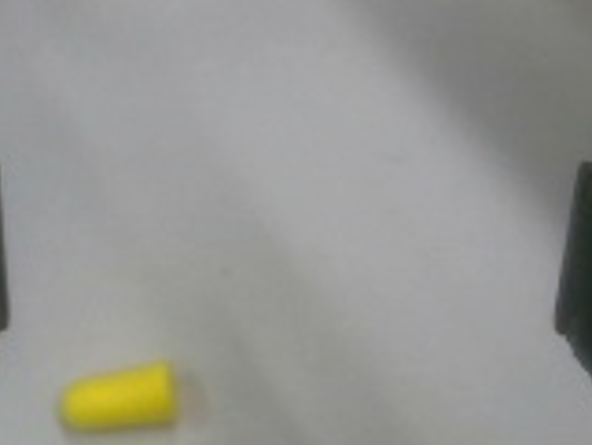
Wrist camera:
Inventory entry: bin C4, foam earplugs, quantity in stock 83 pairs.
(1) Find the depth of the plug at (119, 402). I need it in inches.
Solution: Around 6.5 inches.
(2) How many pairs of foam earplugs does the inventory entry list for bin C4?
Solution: The entry lists 83 pairs.
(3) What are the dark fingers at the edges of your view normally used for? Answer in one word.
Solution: Gripping
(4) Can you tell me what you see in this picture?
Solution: I see a small yellow cylinder, slightly tapered and rounded at one end, lying on a pale grey surface, with dark gripper fingers at the left and right edges.
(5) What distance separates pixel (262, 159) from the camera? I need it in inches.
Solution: Looks like 8.3 inches.
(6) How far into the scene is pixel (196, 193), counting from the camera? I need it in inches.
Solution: 8.0 inches.
